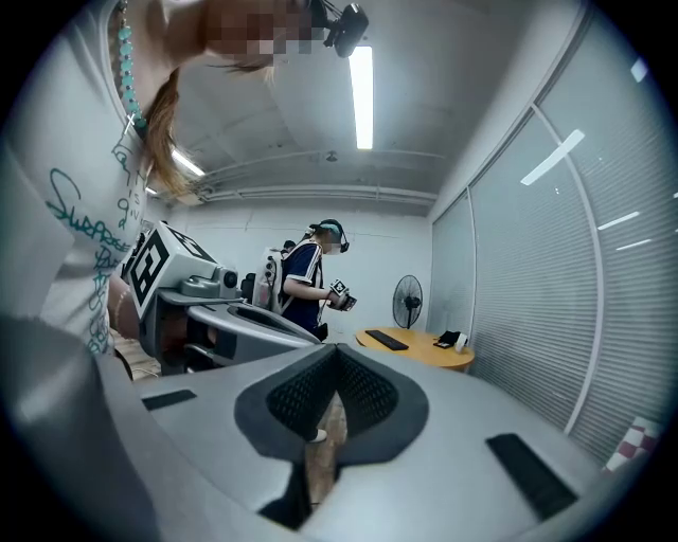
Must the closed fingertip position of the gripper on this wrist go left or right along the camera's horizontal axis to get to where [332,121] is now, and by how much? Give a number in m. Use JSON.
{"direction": "left", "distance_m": 0.116}

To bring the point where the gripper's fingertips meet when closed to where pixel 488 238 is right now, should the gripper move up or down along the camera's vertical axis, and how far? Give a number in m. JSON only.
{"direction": "up", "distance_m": 0.308}

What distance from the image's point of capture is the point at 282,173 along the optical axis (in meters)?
2.757

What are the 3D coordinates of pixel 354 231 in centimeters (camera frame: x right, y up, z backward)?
(23.6, 65.9, -275.5)

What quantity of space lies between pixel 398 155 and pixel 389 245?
1.454 m

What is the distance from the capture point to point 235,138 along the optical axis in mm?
2020

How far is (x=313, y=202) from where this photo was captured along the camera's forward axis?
2.962 m

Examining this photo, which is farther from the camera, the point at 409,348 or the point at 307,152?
the point at 307,152

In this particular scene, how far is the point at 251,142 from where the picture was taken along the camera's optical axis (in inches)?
84.59

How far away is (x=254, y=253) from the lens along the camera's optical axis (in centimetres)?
298.0

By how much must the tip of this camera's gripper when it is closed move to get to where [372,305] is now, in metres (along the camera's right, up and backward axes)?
(0.510, -0.535, -2.383)

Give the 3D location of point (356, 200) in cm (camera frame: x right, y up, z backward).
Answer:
(29.1, 128.0, -285.2)

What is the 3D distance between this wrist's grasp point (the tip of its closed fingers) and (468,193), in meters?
2.012

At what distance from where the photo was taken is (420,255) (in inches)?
96.56

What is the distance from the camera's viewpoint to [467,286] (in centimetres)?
133.1

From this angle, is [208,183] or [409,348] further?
[208,183]

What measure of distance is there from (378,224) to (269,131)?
2.427m

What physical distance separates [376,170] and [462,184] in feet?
4.839

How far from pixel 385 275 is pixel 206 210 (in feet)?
15.488

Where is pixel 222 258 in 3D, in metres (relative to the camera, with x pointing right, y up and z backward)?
(-2.629, 0.221, -3.089)

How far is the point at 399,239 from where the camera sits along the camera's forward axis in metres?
2.583

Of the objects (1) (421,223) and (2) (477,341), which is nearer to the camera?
(2) (477,341)

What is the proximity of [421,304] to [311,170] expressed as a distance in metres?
2.955

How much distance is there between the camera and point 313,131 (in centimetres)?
195.2

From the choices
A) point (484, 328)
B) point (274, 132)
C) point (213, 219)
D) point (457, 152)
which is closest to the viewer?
point (484, 328)

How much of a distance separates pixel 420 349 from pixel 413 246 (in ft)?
6.255

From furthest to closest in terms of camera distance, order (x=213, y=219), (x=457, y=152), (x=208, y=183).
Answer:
(x=213, y=219), (x=208, y=183), (x=457, y=152)
